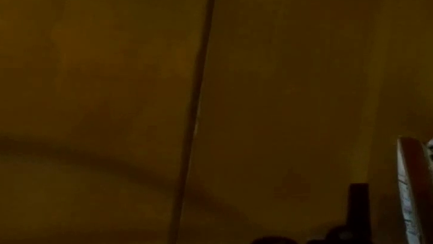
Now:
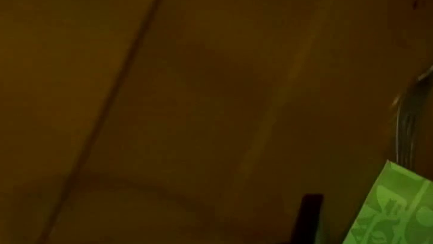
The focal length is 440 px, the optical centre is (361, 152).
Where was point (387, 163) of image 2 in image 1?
out of view
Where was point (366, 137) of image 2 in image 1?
out of view
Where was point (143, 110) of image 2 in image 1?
out of view
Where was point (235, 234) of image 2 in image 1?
[391, 117]
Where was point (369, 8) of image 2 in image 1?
out of view
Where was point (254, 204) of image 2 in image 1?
[402, 75]
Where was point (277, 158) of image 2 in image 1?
[413, 13]
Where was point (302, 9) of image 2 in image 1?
out of view
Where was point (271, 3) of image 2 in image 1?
out of view
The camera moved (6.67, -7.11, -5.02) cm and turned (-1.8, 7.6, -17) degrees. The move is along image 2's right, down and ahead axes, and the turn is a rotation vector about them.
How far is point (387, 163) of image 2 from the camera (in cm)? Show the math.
Match in image 1: out of view, so can't triangulate
Estimated depth: about 30.7 cm
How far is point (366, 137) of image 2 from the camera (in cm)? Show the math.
Match in image 1: out of view, so can't triangulate
Estimated depth: about 29.5 cm
